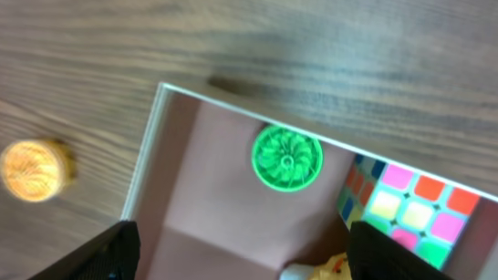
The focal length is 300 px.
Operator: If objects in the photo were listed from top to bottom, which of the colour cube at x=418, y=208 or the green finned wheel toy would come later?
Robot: The colour cube.
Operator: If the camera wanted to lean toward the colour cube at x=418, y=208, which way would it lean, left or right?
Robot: Right.
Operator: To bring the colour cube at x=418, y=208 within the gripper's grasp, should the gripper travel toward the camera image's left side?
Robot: No.
